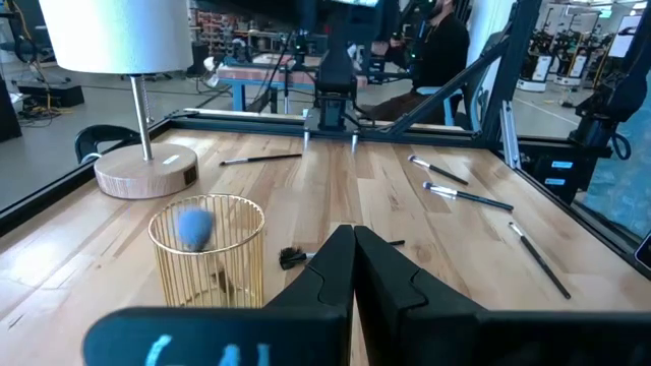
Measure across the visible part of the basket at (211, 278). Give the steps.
Physical size ~ 7.2 cm
Edges: (154, 250), (262, 251)
Size in pixels = sqrt((262 - 154)**2 + (251 - 250)**2) = 108 px
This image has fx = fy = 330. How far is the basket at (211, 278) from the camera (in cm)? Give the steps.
Depth = focal length * physical size / size in pixels = 330 * 7.2 / 108 = 22.0 cm
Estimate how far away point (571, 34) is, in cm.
334.9
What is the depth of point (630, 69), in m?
0.631
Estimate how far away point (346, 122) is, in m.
0.742
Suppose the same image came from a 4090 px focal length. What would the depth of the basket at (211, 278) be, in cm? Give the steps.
Depth = focal length * physical size / size in pixels = 4090 * 7.2 / 108 = 272.7 cm
